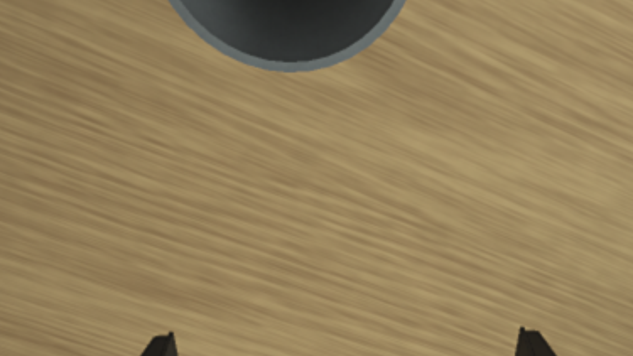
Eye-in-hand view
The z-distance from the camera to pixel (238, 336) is 14.9 inches.
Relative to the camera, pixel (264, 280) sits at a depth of 14.0 inches.
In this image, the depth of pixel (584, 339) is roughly 14.1 inches.
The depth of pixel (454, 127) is 11.8 inches.
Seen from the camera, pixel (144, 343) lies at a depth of 15.2 inches.
